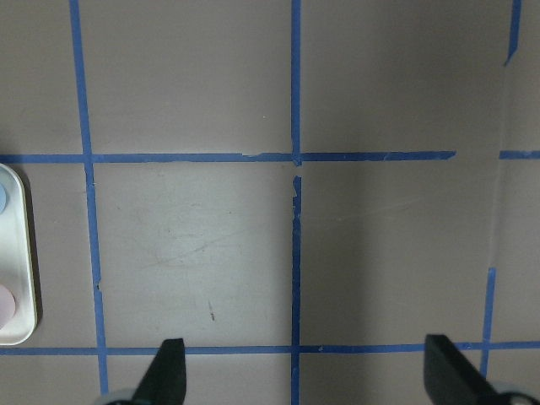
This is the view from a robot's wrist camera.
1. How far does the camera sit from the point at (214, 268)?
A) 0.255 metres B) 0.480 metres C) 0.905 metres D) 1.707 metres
B)
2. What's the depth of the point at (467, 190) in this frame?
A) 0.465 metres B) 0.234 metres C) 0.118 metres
A)
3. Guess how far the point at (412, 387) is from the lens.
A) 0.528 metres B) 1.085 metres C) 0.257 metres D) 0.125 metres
A)
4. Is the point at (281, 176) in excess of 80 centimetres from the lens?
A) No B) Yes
A)
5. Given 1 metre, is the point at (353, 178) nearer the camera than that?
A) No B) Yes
B)
